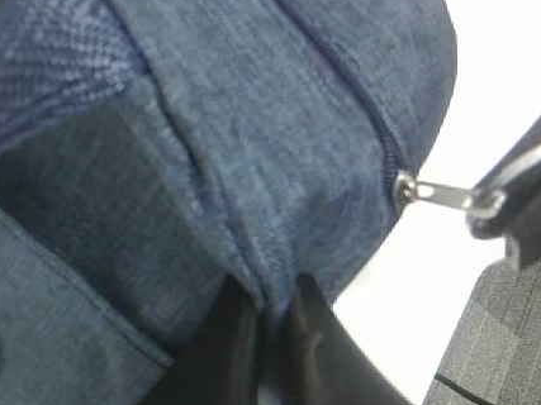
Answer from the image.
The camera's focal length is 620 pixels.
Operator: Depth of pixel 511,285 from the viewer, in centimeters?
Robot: 131.6 centimetres.
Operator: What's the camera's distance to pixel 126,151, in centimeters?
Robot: 11.1 centimetres.
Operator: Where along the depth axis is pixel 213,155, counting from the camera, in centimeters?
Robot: 10.3 centimetres.
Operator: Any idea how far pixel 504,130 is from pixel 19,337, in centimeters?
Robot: 37.1 centimetres.
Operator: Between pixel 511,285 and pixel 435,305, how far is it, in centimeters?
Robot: 106.0 centimetres.
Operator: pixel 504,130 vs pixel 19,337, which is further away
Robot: Pixel 504,130.
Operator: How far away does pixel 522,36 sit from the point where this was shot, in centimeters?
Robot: 49.3 centimetres.
